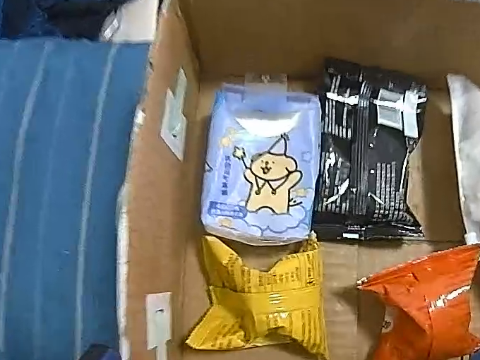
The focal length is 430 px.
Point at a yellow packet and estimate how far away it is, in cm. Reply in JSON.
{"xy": [262, 307], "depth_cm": 24.3}
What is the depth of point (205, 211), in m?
0.258
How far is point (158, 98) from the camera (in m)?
0.213
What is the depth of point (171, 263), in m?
0.253
